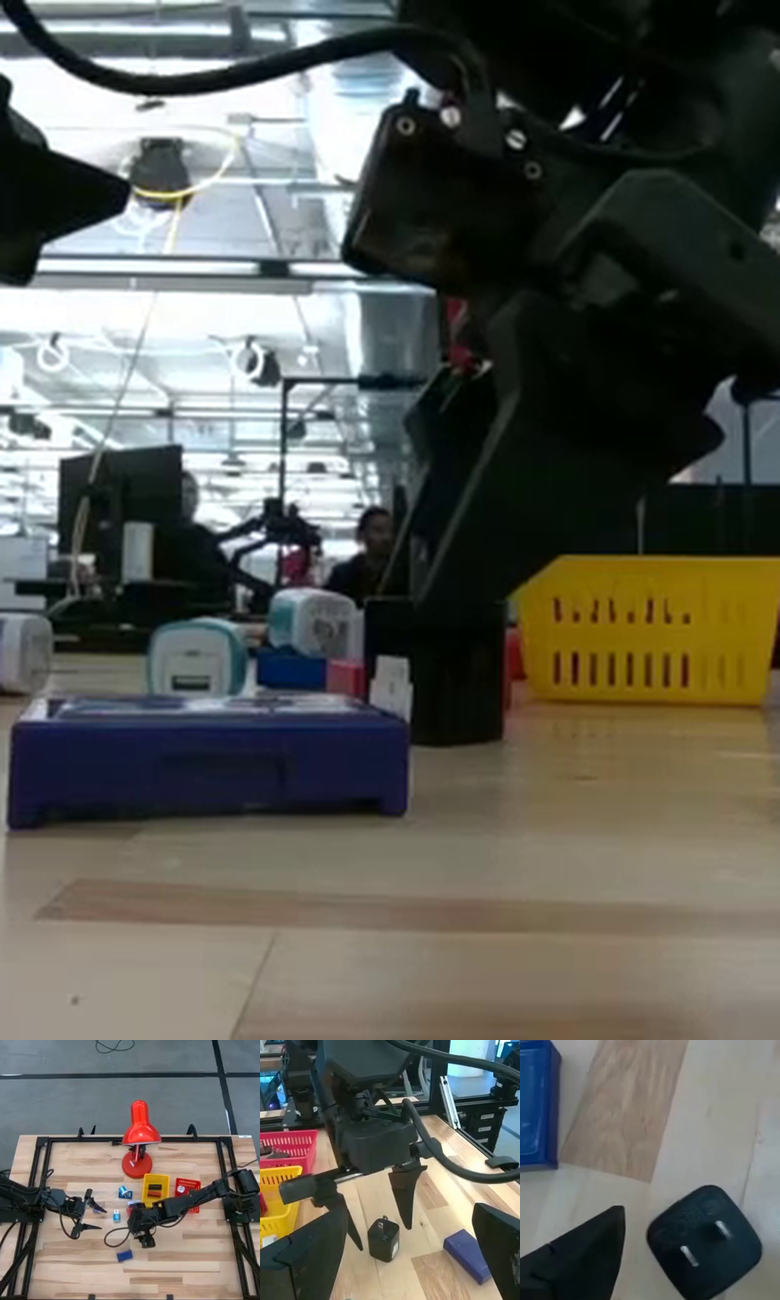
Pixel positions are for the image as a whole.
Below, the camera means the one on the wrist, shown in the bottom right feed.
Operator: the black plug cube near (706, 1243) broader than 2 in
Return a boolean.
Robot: False
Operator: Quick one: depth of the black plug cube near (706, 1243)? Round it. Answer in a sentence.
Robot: As far as I can tell, the black plug cube near (706, 1243) is 4 in from the camera.
